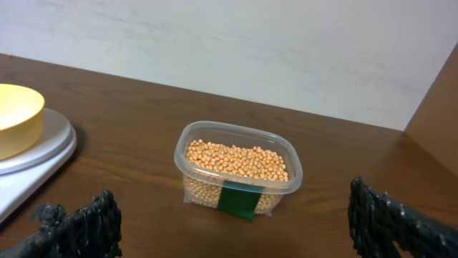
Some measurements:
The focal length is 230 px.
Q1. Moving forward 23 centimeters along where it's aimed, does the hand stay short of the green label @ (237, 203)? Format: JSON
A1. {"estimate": false}

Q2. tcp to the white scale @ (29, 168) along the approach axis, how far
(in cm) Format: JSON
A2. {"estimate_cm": 15}

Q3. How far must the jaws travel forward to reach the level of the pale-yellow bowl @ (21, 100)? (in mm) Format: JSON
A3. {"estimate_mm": 215}

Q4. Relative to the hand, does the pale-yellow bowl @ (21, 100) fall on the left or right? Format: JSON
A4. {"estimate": "left"}

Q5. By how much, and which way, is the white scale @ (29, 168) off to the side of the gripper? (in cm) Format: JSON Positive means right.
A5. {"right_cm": -23}

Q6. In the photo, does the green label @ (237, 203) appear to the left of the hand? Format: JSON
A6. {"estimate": false}

